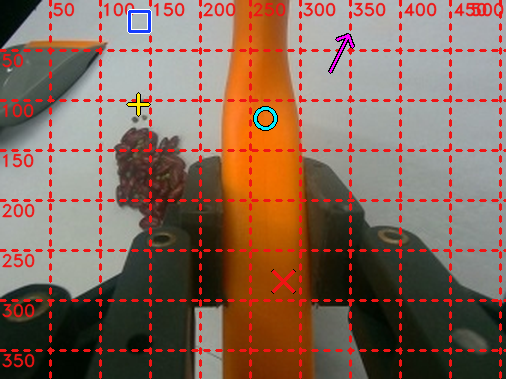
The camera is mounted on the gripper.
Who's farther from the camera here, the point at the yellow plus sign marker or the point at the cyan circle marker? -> point at the yellow plus sign marker
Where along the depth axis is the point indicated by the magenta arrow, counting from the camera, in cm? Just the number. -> 23.6
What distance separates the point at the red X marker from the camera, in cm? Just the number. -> 8.3
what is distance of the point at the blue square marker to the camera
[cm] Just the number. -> 36.4
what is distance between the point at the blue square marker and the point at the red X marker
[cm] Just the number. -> 37.1
